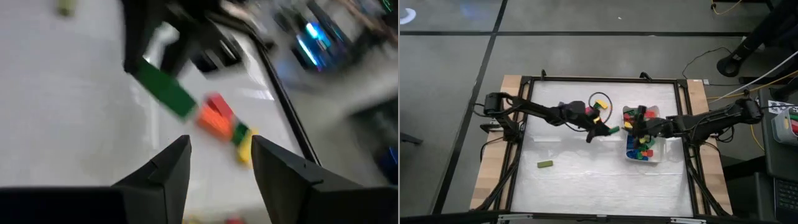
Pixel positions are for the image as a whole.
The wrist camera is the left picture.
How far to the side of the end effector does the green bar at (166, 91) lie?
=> left by 3.1 cm
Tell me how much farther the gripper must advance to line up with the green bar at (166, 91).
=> 2.4 cm
